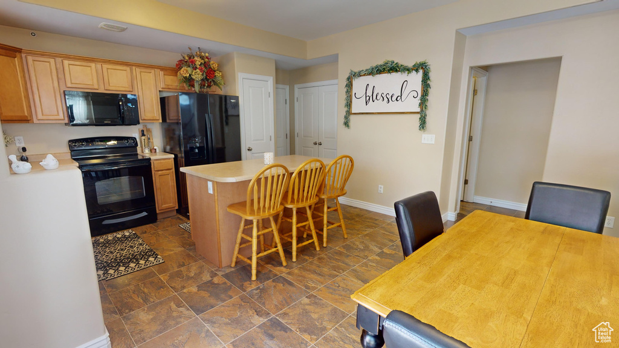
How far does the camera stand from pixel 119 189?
11.4 feet

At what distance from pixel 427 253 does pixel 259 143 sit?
145 inches

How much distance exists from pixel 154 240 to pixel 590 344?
357cm

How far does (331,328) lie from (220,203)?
1.38 m

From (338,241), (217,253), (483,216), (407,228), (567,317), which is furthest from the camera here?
(338,241)

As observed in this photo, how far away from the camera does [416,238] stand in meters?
1.53

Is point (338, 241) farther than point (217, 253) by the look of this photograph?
Yes

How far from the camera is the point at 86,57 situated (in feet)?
10.8

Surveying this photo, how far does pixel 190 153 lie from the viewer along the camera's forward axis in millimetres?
3781

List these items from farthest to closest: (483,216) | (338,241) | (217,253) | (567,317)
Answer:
(338,241)
(217,253)
(483,216)
(567,317)

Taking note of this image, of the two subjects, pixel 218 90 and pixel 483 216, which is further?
pixel 218 90

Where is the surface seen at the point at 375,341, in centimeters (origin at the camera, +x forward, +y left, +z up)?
(106, -25, -63)

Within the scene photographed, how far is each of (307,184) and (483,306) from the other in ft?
6.08

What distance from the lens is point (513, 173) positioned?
427cm

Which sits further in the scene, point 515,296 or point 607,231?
point 607,231

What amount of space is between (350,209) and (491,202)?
2.31 meters

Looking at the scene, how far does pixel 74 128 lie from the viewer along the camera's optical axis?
3547mm

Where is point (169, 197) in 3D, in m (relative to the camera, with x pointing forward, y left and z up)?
(3.93, 1.96, -0.33)

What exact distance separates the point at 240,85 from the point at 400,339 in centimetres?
418

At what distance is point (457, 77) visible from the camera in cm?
350

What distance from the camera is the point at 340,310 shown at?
6.65ft

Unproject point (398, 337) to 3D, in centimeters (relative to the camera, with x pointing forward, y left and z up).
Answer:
(64, -20, -37)

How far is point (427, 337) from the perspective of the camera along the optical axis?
591mm
